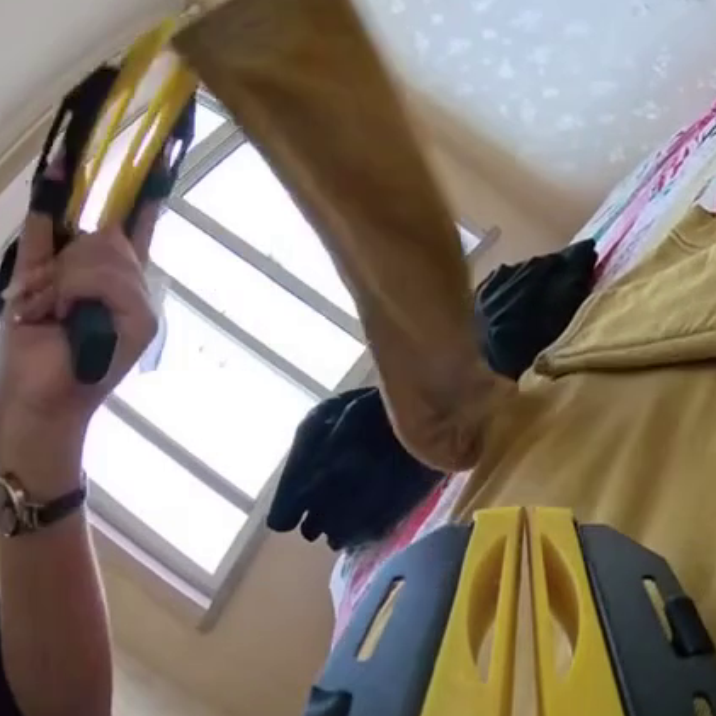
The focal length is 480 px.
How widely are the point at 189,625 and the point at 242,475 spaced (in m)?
0.52

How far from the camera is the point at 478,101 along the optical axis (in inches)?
61.23

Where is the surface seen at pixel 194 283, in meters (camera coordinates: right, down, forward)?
(-0.619, -0.301, 1.862)

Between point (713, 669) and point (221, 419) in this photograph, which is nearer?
point (713, 669)

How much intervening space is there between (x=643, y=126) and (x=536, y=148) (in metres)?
0.41

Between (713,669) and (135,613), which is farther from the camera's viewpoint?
(135,613)

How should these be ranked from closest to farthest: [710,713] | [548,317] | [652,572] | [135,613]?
1. [710,713]
2. [652,572]
3. [548,317]
4. [135,613]

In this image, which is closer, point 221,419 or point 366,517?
point 366,517

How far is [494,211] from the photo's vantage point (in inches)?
68.92

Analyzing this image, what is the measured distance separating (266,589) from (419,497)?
103.1 centimetres

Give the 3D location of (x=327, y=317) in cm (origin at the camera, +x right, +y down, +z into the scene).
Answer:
(-11.2, -14.7, 179.2)

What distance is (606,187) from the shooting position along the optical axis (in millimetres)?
1418

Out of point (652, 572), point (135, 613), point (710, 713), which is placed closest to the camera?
point (710, 713)

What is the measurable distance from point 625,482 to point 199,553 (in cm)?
163.4

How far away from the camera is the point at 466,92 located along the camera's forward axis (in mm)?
1565

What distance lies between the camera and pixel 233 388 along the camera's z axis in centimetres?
173.1

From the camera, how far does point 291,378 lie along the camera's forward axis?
1720 mm

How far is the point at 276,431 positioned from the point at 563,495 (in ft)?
5.08

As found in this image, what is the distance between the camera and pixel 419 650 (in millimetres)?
69

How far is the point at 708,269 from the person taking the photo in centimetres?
21.4

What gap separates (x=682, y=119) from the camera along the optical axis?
3.467 ft

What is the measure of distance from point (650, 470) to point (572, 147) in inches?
61.71

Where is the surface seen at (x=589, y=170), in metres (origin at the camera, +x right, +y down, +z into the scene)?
(0.685, -0.652, 1.431)
